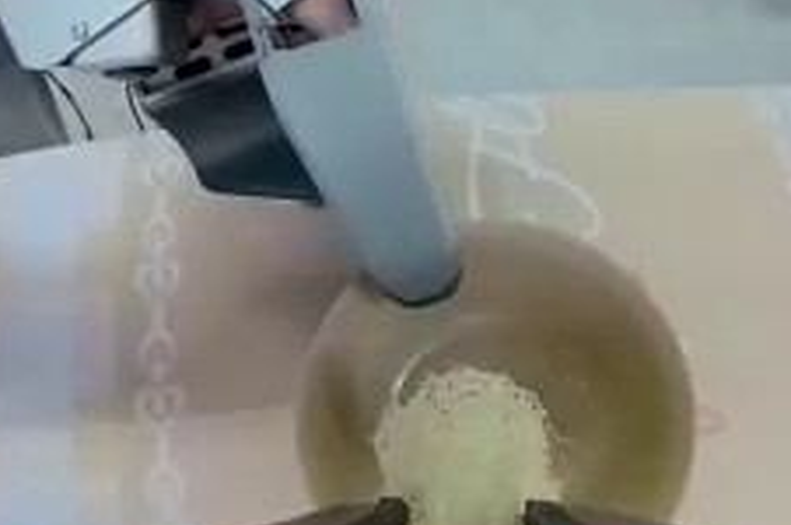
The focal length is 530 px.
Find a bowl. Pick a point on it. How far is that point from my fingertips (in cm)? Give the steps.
Where the fingertips would meet: at (438, 496), depth ≈ 10.7 cm
Bowl: at (575, 365), depth ≈ 18.4 cm
Ahead = object depth - fingertip depth = 18.4 - 10.7 = 7.7 cm
Right of the fingertips ≈ 4.4 cm
Down from the fingertips ≈ -1.1 cm
Total distance = sqrt(ahead^2 + right^2 + down^2) = sqrt(7.7^2 + 4.4^2 + (-1.1)^2) = 8.9 cm
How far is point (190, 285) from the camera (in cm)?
20.1
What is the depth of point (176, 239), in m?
0.21
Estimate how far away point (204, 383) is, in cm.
18.7
